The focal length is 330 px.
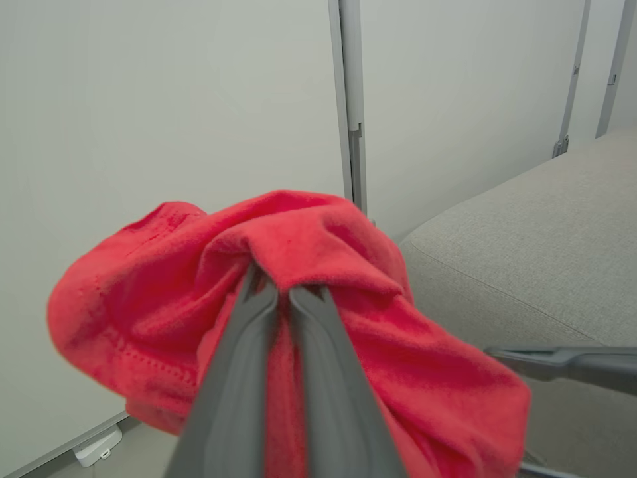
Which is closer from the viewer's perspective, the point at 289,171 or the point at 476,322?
the point at 476,322

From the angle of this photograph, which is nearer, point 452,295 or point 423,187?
point 452,295

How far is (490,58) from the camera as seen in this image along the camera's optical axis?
38.41 inches

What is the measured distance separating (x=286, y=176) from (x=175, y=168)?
24.2 centimetres

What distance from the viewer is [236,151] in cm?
62.7

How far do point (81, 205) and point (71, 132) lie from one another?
0.386 ft

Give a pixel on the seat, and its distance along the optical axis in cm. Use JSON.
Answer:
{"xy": [564, 219], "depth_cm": 57.0}

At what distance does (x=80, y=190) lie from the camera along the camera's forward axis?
492mm

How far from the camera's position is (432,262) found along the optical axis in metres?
0.58

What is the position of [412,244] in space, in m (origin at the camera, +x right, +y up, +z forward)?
(0.179, -0.010, 0.638)

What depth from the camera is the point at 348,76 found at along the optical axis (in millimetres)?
725

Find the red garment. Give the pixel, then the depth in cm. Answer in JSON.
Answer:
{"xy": [133, 312], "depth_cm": 10.9}

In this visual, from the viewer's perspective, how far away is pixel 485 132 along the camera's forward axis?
110.9 centimetres

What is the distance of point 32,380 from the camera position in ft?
1.80

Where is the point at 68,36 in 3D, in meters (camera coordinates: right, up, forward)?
(-0.354, 0.288, 0.412)

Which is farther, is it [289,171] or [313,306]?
[289,171]

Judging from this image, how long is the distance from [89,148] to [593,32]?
5.671 feet

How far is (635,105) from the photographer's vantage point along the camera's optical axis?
125.6 centimetres

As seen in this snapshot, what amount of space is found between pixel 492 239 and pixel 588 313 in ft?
0.58
